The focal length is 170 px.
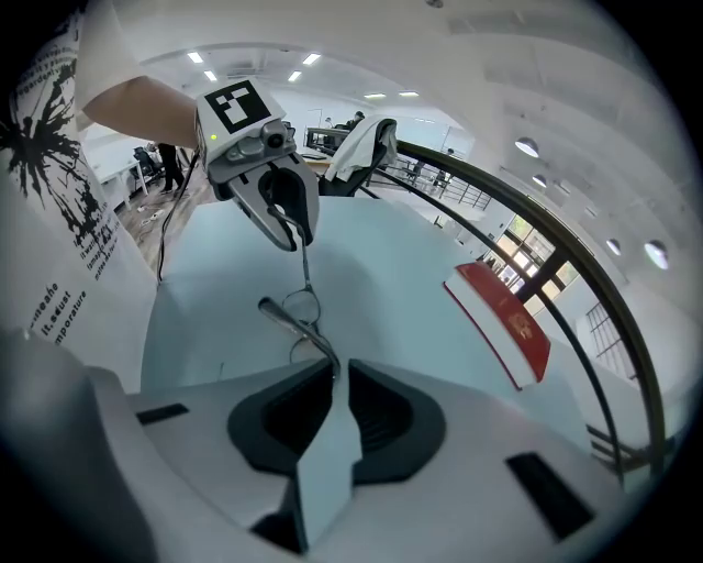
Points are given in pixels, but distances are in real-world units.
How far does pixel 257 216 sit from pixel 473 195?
20.050 feet

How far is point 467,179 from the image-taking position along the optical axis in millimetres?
569

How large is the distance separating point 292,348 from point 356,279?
0.163 m

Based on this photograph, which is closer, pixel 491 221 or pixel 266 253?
pixel 266 253

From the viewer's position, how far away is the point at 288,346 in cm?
19.4

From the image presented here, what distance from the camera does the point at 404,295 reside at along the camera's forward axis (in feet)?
0.980

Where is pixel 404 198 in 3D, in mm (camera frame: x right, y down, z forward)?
(1391, -1914, 3529)

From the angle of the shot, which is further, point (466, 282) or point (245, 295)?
point (466, 282)

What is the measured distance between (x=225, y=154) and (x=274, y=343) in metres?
0.225

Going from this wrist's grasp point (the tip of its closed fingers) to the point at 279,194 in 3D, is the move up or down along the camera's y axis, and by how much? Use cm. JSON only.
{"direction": "up", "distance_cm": 17.6}

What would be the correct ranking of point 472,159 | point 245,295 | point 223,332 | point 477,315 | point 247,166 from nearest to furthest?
1. point 247,166
2. point 223,332
3. point 245,295
4. point 477,315
5. point 472,159

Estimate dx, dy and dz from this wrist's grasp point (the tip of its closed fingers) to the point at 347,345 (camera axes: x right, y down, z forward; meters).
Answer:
(0.010, 0.035, 0.106)

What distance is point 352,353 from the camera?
0.206m

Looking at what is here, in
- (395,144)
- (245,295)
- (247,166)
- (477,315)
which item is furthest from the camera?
(395,144)

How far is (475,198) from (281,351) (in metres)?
6.259

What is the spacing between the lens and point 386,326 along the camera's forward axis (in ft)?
0.805

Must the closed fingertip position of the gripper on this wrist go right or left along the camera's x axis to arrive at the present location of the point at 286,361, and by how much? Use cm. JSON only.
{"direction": "left", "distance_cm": 6.4}

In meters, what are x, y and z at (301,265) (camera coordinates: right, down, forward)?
(-0.081, -0.027, 0.299)

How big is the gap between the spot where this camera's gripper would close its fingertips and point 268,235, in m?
0.145

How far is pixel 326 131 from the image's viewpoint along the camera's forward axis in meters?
1.477

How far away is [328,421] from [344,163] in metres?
0.984

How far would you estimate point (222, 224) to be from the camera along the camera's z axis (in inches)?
13.36

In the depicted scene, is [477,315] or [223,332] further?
[477,315]

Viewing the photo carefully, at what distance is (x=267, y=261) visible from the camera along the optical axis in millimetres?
288

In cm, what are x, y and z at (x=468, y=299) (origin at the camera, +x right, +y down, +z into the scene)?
(24.9, 3.9, 28.9)

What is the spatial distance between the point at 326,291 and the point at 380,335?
4.31 inches

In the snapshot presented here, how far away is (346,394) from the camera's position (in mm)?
169
